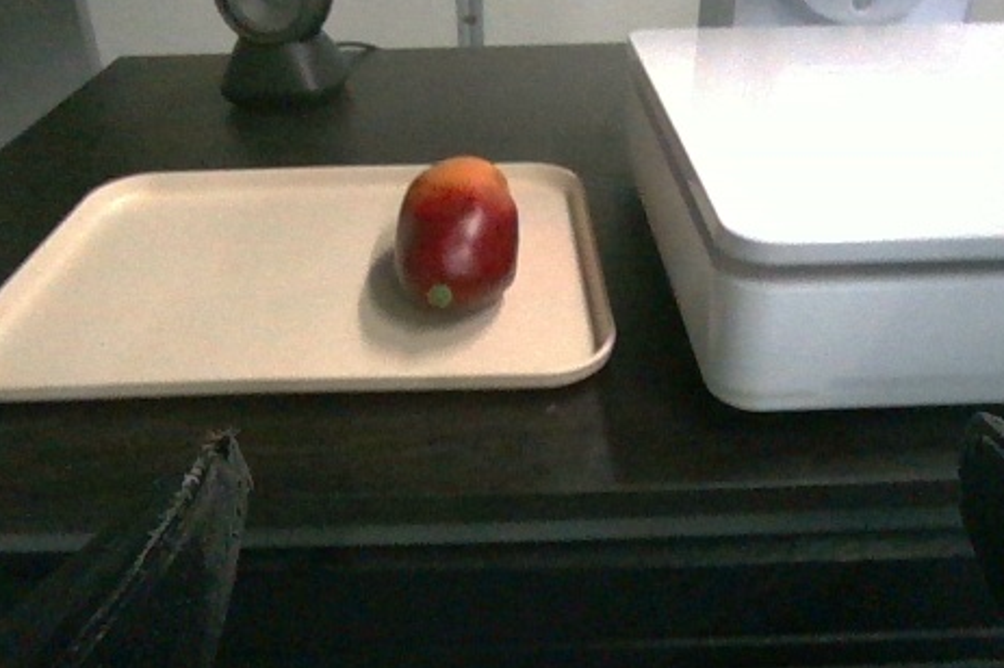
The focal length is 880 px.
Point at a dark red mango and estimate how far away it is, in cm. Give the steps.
Location: (458, 239)
Edges: (395, 235), (519, 235)
Apparent span = 519 − 395 = 124 px
Real span ≈ 5.9 cm
Depth = focal length × real span / apparent span = 880 × 5.9 / 124 = 41.9 cm
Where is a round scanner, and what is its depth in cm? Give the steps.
Location: (278, 14)
Edges: (223, 20), (331, 9)
Apparent span = √((331 − 223)² + (20 − 9)²) = 109 px
Real span ≈ 8.5 cm
Depth = focal length × real span / apparent span = 880 × 8.5 / 109 = 68.6 cm
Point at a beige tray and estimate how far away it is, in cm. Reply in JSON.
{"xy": [176, 278], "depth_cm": 46.4}
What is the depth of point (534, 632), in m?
0.350
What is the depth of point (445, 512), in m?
0.329
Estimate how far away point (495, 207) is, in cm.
42.0
